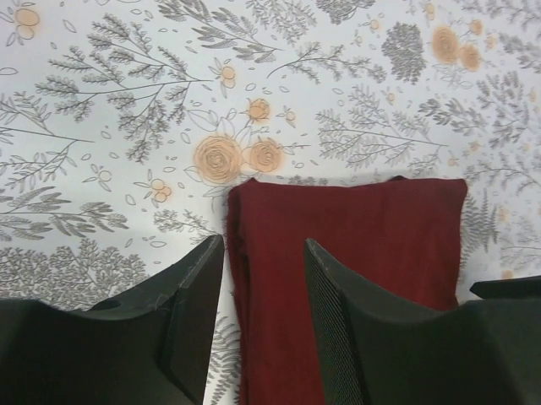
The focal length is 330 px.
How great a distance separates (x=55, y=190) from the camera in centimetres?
22.4

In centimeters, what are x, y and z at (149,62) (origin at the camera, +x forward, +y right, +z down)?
(24.5, -8.5, -10.7)

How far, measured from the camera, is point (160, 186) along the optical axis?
0.822 ft

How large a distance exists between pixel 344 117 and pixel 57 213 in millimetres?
250

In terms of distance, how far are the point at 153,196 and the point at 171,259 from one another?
1.98 inches

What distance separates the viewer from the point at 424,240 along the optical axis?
318 millimetres

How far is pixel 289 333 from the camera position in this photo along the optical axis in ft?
0.861

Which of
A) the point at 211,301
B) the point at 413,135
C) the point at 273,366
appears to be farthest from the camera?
the point at 413,135

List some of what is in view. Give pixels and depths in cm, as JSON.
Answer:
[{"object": "floral table cloth", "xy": [127, 126], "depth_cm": 24.1}, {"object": "dark maroon t-shirt", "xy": [363, 235], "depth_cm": 29.0}]

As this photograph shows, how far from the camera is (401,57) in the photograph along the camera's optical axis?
0.336 m

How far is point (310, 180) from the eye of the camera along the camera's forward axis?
29.9 centimetres

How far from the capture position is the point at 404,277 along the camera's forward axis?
0.312 m

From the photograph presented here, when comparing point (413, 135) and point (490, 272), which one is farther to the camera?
point (490, 272)

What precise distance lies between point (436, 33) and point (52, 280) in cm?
42.8

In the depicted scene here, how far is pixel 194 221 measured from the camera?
0.261m

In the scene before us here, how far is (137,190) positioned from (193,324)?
0.574ft

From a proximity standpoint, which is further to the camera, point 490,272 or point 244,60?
point 490,272

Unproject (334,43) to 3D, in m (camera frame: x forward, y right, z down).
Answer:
(0.305, 0.065, -0.151)
